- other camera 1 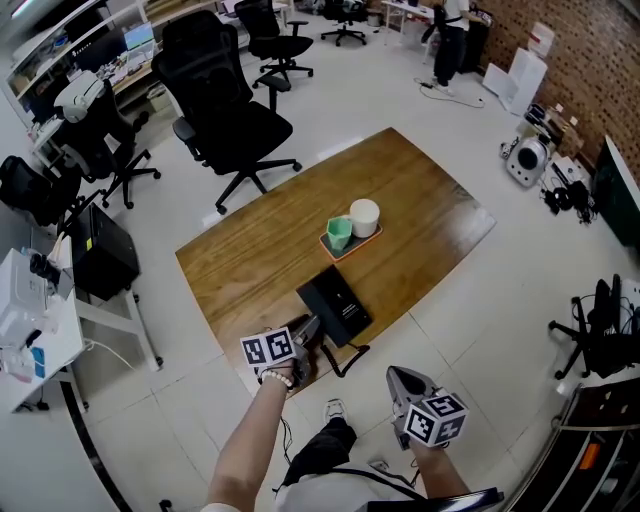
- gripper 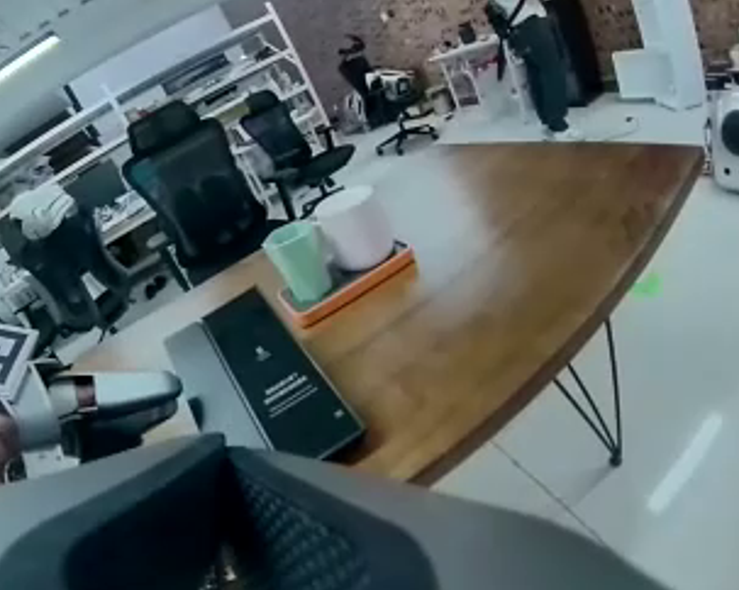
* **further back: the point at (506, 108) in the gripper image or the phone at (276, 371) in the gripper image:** The point at (506, 108) in the gripper image.
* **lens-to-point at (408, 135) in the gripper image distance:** 334.0 cm.
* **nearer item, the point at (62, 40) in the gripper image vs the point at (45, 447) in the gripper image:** The point at (45, 447) in the gripper image.
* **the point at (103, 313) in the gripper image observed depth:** 156.7 cm.
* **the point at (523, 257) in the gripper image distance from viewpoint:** 41.2 cm.
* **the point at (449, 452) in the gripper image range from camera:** 26.1 cm.
